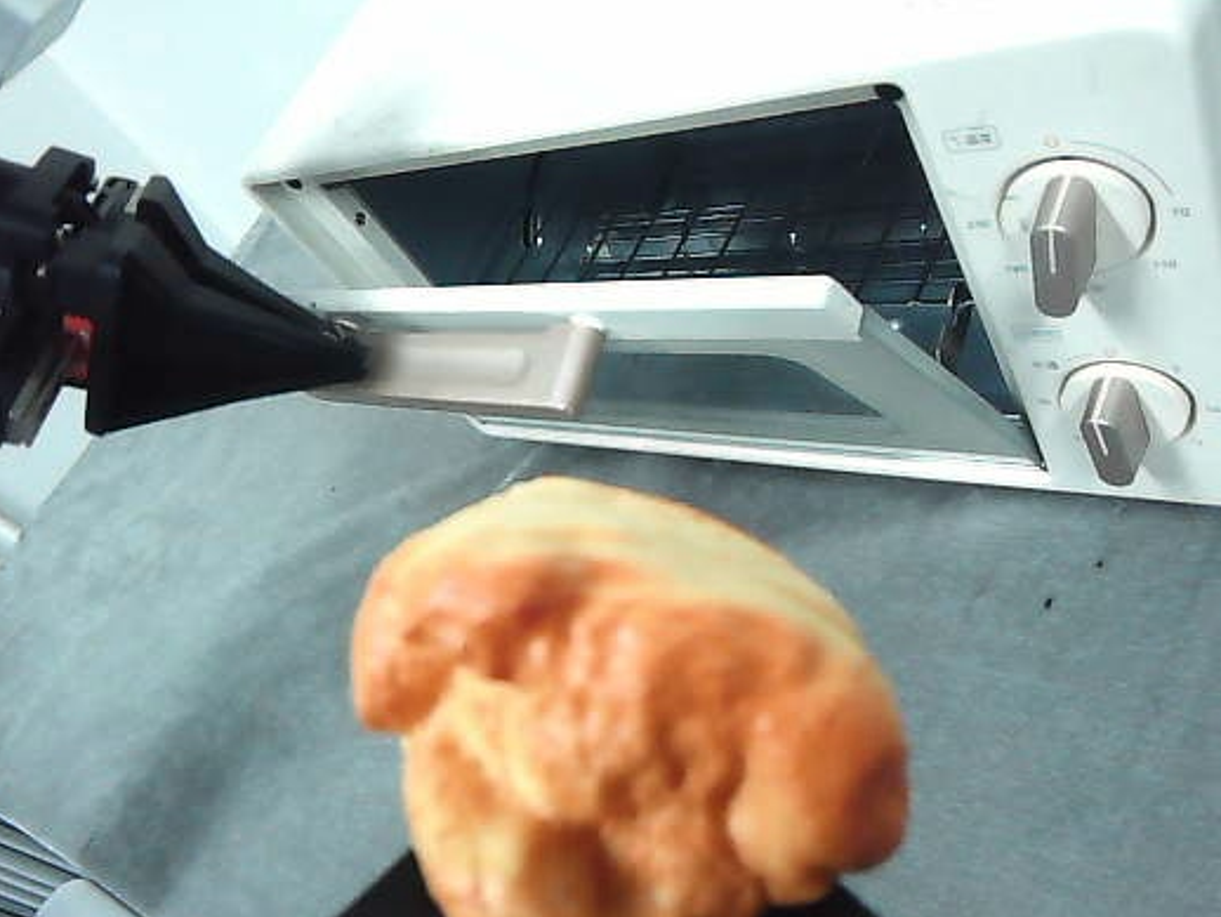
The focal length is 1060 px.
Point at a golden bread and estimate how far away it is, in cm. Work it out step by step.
Position in the image: (628, 750)
Opposite edges: (427, 884), (874, 661)
Size in pixels = √((874 − 427)² + (884 − 661)²) = 500 px
Actual size ≈ 4.1 cm
Distance = focal length × actual size / size in pixels = 1060 × 4.1 / 500 = 8.7 cm
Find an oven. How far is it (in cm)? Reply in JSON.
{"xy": [769, 67], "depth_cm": 27.5}
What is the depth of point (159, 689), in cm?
63.3
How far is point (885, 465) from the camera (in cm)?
41.3
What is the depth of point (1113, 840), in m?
0.33
